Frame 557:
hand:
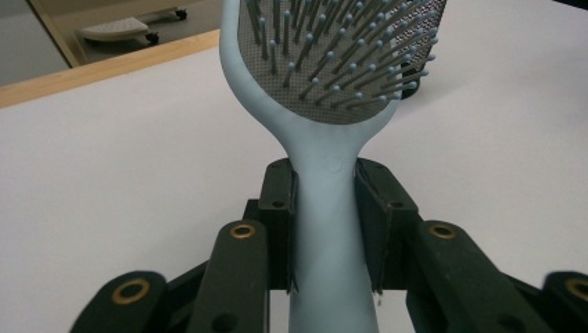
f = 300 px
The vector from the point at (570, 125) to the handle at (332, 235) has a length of 29.9 cm.
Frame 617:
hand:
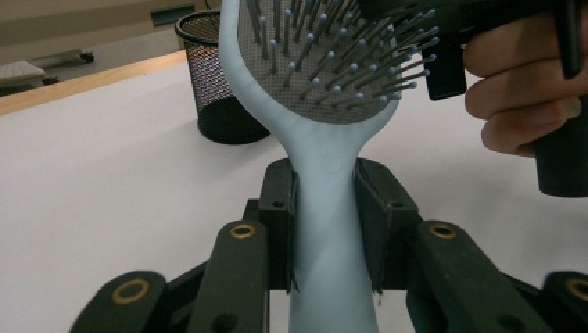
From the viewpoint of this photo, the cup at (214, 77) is 24.7 cm away.
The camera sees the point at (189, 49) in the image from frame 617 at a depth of 24.2 cm.
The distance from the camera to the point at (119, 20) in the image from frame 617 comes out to 123.5 cm.
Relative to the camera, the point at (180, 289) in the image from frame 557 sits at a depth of 6.5 cm.
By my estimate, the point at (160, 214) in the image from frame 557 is 20.7 cm from the camera.
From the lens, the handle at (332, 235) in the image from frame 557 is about 8.6 cm away.
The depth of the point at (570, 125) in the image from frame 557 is 26.3 cm.
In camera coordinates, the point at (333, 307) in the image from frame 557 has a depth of 7.4 cm.
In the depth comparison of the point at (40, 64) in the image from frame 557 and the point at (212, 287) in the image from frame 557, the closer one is the point at (212, 287) in the image from frame 557.
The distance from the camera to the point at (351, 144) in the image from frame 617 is 9.7 cm.
